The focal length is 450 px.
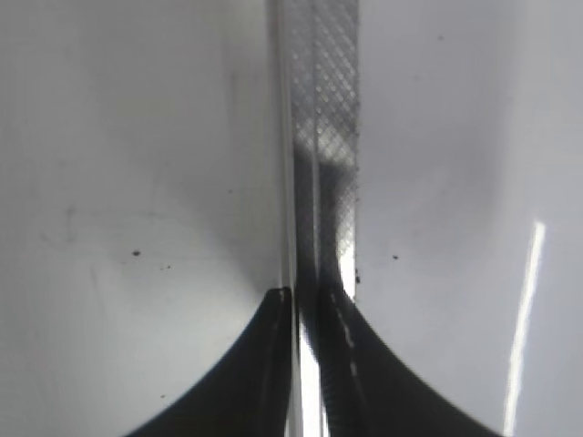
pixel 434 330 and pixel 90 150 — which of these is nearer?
pixel 90 150

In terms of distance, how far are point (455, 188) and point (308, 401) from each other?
7.6 centimetres

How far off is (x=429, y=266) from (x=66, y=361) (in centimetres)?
11.0

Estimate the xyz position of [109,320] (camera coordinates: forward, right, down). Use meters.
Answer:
(0.131, -0.053, 0.034)

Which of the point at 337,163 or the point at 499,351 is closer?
the point at 337,163

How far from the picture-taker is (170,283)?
12.9cm

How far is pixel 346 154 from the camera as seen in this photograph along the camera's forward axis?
0.376 feet

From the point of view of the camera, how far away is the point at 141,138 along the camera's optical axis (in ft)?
0.38

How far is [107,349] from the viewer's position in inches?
5.26

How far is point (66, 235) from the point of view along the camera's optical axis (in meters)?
0.12

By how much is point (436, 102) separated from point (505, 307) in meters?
0.07

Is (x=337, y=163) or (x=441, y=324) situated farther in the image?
(x=441, y=324)

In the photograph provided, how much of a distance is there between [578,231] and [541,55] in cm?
5.5

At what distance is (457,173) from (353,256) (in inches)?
1.43

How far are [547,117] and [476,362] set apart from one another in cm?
7.9

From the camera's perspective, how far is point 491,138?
12.1cm

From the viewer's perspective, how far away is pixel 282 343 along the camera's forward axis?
9.0 centimetres

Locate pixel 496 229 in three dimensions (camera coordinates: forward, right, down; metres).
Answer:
(0.131, 0.059, 0.008)

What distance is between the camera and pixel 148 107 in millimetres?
113

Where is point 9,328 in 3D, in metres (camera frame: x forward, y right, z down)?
(0.127, -0.079, 0.035)

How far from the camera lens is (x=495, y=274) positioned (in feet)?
0.45
